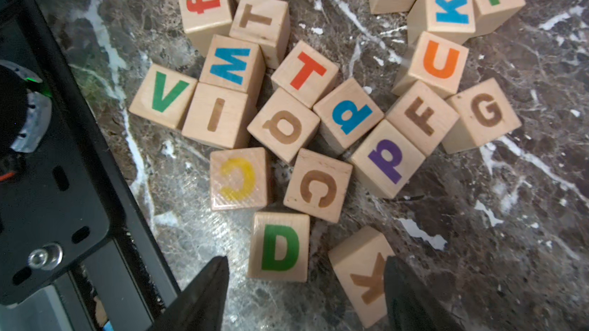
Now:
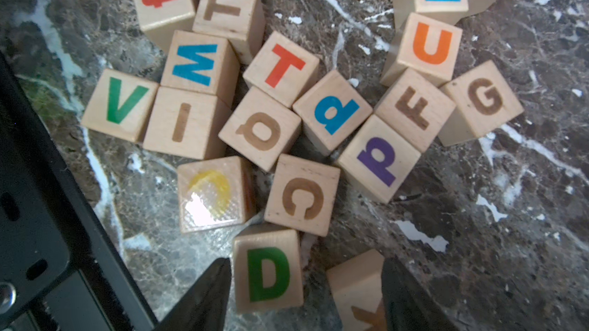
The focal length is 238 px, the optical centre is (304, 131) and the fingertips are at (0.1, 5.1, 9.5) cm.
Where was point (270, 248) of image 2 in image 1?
[285, 227]
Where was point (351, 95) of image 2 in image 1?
[365, 101]
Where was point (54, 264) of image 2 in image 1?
[95, 231]
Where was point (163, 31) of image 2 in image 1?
[203, 35]
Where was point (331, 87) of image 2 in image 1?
[348, 92]
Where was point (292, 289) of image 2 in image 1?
[299, 265]
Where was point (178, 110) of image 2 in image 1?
[214, 104]
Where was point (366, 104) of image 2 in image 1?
[379, 110]
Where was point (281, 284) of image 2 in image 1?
[290, 259]
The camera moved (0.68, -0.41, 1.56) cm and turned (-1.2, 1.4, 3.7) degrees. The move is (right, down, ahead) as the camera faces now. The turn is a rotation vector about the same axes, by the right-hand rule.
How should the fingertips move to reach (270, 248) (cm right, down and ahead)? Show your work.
Same point in image 1: (285, 227)
Lens distortion: small
With the camera's turn undone = (285, 227) rotated by (1.2, -1.4, -3.7) degrees = (285, 223)
Disparity in y = 223 - 248 = -25 px
Pixels from centre = 223 - 131 = 92 px
Depth = (focal length · move down - pixels from centre · move ahead) / disparity = (238 · (-0.41) - 92 · 1.56) / (-25) = (-97.58 - 143.52) / (-25) = -241.1 / (-25) = 9.6 cm
Right of the camera ≈ -1.4 cm
Down from the camera ≈ 4.5 cm
From the fingertips = (right, down, depth) - fingertips = (-1.4, 4.5, 9.6) - (0.1, 5.1, 9.5) = (-1.5, -0.6, 0.1) cm
Would the fingertips close on that exact spot? yes
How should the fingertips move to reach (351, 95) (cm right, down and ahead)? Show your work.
Same point in image 1: (365, 101)
Lens distortion: small
With the camera's turn undone = (365, 101) rotated by (1.2, -1.4, -3.7) degrees = (357, 92)
Disparity in x = 357 - 351 = 6 px, too small to triangulate
Depth ≈ 12.0 cm
Right of the camera = (x - centre x) · depth / focal length = (351 - 304) · 12.0 / 238 = 2.4 cm
Down from the camera = (y - centre y) · depth / focal length = (95 - 131) · 12.0 / 238 = -1.8 cm
From the fingertips = (right, down, depth) - fingertips = (2.4, -1.8, 12.0) - (0.1, 5.1, 9.5) = (2.3, -6.9, 2.5) cm
Would the fingertips close on that exact spot? no
